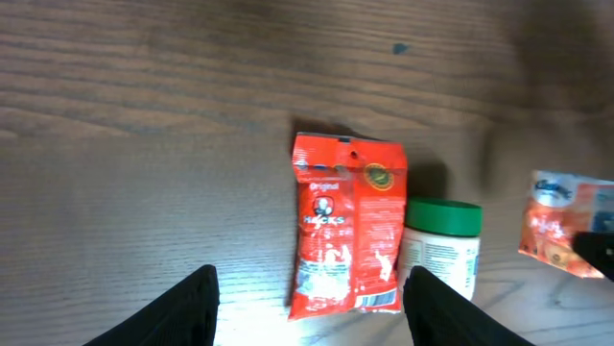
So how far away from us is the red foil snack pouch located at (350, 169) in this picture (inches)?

11 in

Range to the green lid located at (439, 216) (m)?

0.26 m

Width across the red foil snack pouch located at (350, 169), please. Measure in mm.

92 mm

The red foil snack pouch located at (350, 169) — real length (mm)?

152 mm

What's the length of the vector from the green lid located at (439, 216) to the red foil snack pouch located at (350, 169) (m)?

0.08 m

